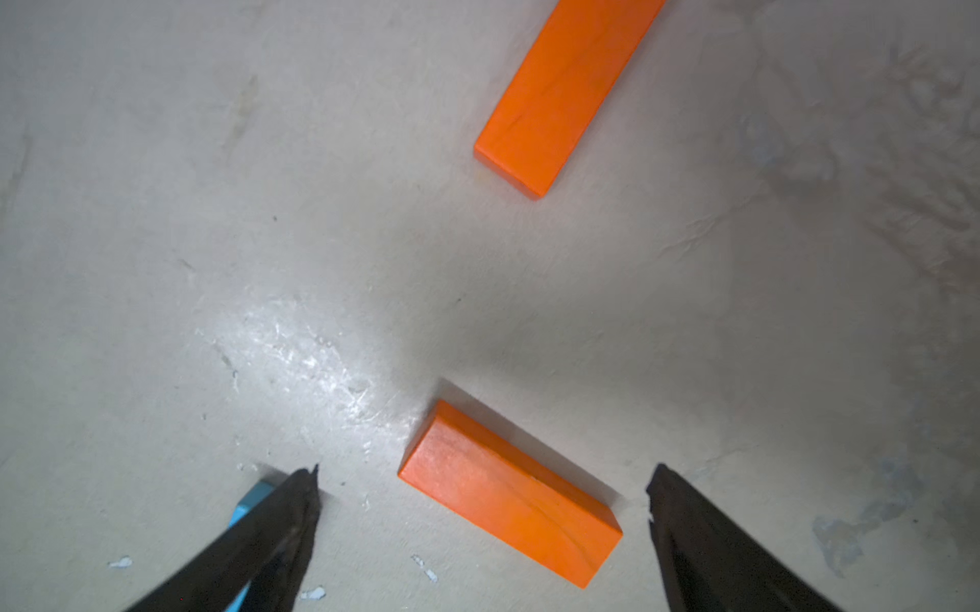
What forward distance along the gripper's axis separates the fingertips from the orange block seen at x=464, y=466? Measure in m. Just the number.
0.029

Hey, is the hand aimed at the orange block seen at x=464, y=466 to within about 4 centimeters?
Yes

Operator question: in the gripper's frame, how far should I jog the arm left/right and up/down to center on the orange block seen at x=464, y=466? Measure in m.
0.008 left, 0.023 down

